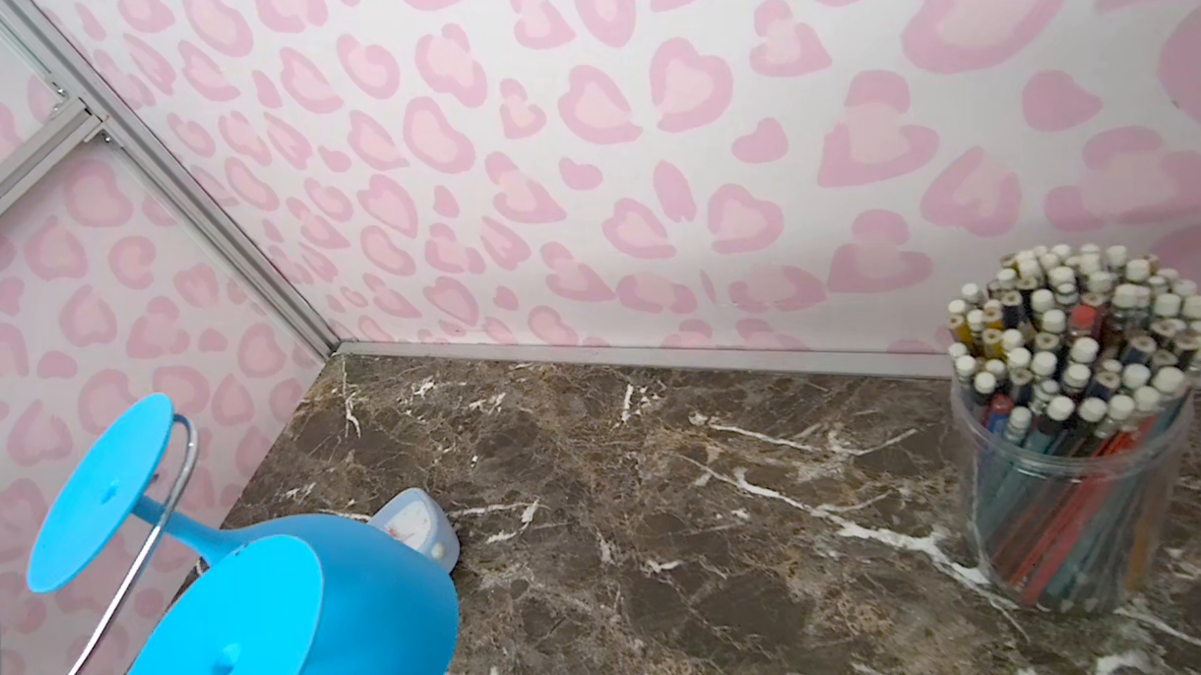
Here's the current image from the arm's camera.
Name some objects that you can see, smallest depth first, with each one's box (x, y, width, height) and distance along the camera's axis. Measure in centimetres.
1. clear plastic cup: [952, 382, 240, 231]; 31.9 cm
2. white plastic object: [369, 488, 91, 85]; 60.0 cm

